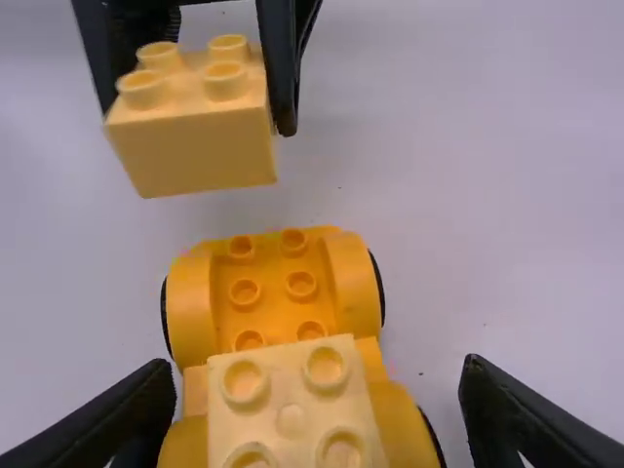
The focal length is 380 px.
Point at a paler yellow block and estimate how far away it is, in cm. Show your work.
Pixel: (189, 122)
Endpoints: (105, 125), (269, 106)
Span in pixels = sqrt((269 - 105)**2 + (125 - 106)**2) = 165 px
Actual span ~ 3.1 cm
Depth = focal length * actual span / span in pixels = 380 * 3.1 / 165 = 7.1 cm
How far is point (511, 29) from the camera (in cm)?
28.1
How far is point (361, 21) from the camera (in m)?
0.286
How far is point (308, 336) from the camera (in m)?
0.100
